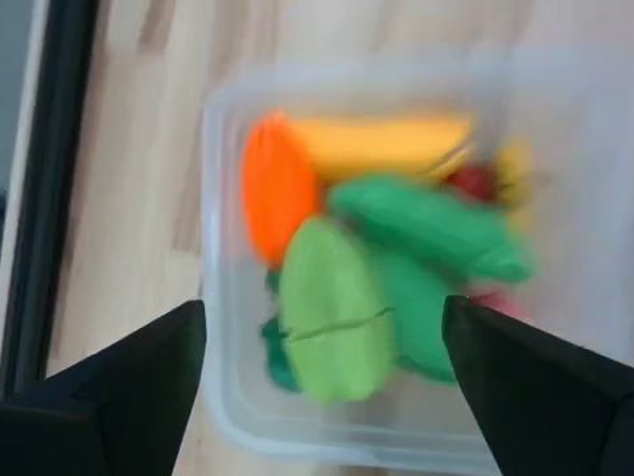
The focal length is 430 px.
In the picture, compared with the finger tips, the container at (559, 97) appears higher.
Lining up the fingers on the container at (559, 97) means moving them 13.5 cm right and 5.1 cm up.
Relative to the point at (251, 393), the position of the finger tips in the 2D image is higher.
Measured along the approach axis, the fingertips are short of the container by 14.0 cm.
